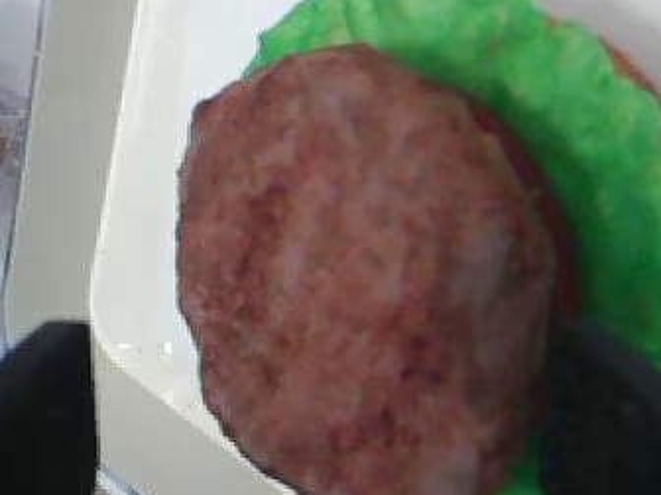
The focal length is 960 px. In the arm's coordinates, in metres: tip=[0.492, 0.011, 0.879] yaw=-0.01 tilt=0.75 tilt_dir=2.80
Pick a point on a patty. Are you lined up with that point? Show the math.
Patty: pixel (368, 256)
Going straight down, the gripper lands at: (490, 313)
Offset right in the image ≈ -0.022 m
Offset up in the image ≈ 0.006 m
Image right, in the arm's axes = (cos(yaw), sin(yaw)) = (cos(-0.01), sin(-0.01)) = (1.000, -0.010)
Image up, in the arm's axes = (-sin(yaw), cos(yaw)) = (0.010, 1.000)
Move = offset right × image right + offset up × image up = -0.022 × (1.000, -0.010) + 0.006 × (0.010, 1.000) = (-0.022, 0.006) m
New position = tip + move = (0.492, 0.011) + (-0.022, 0.006) = (0.470, 0.017) m
Length of the move = √((-0.022)² + 0.006²) = 0.023 m
Lined up (within 0.02 m)? 0.023 ≥ 0.02, so no
